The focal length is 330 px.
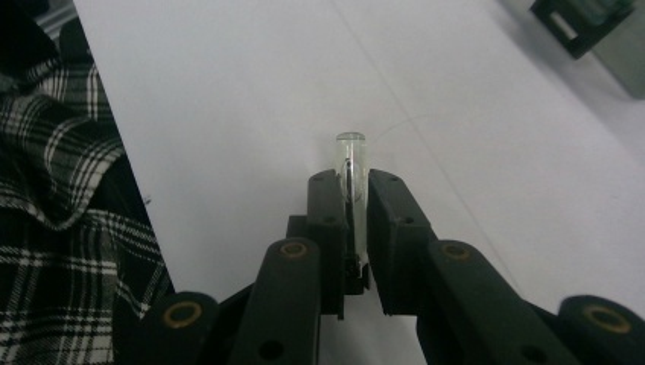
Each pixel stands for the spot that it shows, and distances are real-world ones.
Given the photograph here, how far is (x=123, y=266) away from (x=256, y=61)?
0.12m

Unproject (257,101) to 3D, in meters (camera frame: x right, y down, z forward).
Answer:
(-0.027, -0.034, 0.138)

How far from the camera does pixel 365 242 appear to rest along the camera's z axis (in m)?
0.09

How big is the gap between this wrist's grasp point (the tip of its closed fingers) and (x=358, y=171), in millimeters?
17

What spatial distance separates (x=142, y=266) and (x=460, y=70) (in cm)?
16.7

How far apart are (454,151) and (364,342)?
0.250 ft

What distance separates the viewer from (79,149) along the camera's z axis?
0.644ft

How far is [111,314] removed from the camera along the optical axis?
6.55 inches

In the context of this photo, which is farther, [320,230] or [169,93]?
[169,93]

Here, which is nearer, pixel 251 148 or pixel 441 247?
pixel 441 247

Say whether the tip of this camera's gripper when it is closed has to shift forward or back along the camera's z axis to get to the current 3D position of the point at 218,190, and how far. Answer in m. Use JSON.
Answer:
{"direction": "forward", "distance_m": 0.018}

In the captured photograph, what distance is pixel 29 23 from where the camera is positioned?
0.33 meters

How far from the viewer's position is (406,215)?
0.08 metres

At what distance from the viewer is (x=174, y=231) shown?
5.05 inches

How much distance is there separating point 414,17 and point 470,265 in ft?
0.38

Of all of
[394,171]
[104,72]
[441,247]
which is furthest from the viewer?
[104,72]

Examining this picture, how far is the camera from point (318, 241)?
0.246 ft

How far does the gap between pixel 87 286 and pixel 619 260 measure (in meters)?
0.23

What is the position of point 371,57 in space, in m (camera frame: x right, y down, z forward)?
(0.021, -0.052, 0.137)

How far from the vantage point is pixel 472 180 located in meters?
0.12

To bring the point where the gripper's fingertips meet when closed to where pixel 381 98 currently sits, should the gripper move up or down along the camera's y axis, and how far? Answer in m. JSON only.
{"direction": "up", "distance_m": 0.040}

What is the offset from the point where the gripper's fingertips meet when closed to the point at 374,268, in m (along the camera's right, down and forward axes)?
(0.005, 0.016, -0.026)

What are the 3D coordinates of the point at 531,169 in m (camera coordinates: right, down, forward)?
(0.076, -0.005, 0.120)

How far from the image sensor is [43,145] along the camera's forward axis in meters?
0.20

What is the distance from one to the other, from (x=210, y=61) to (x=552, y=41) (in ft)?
0.46

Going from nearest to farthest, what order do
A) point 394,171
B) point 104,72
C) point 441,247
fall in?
point 441,247, point 394,171, point 104,72
